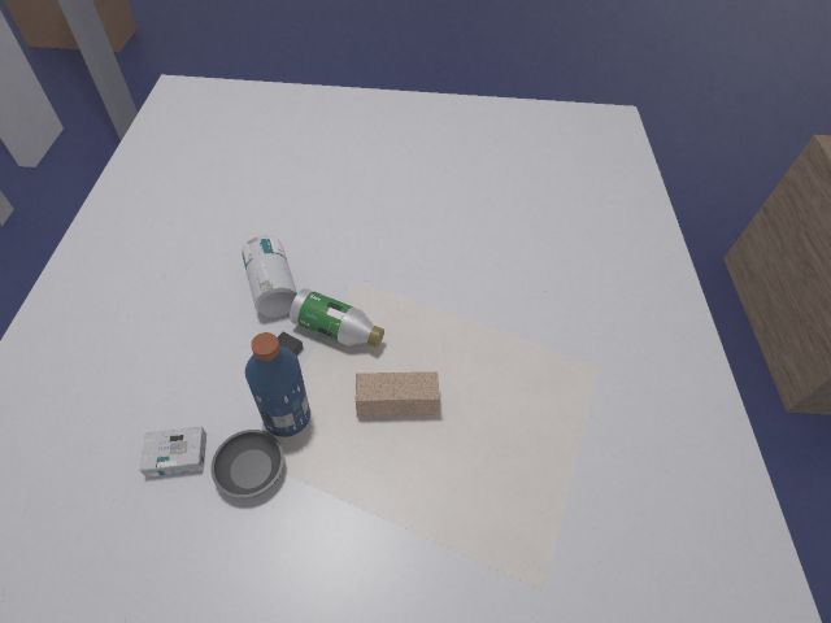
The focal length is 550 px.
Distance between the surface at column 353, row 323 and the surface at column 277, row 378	18.2 centimeters
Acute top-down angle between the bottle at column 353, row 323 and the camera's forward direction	69°
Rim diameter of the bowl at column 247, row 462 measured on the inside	8.2 centimeters
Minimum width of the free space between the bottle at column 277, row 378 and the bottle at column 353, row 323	9.3 centimeters
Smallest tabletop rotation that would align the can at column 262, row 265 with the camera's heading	24°
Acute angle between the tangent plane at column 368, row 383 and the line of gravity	90°
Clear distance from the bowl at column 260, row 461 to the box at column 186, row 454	1.6 centimeters
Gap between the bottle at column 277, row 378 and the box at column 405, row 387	6.4 centimeters
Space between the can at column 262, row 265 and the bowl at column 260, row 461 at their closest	19.1 centimeters
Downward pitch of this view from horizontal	53°
